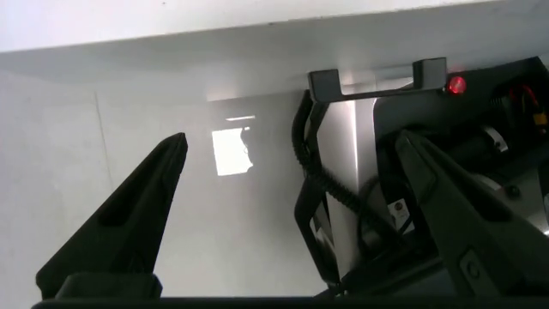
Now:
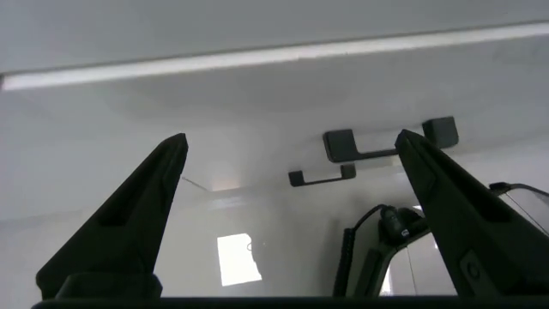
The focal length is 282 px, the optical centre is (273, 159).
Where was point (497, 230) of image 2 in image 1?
on the gripper
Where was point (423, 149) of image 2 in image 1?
on the gripper
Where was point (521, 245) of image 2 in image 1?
on the gripper
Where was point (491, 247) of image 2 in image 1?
on the gripper
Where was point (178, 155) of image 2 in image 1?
on the gripper
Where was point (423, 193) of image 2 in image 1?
on the gripper
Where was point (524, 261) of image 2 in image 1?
on the gripper
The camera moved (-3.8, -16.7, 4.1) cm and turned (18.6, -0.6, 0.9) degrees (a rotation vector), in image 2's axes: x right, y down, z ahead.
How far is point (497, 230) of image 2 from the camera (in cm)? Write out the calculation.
In image 1: it moves with the camera, so can't triangulate
Estimated depth ≈ 7.8 cm
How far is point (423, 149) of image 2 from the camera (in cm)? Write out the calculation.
In image 1: it moves with the camera, so can't triangulate
Estimated depth ≈ 11.2 cm
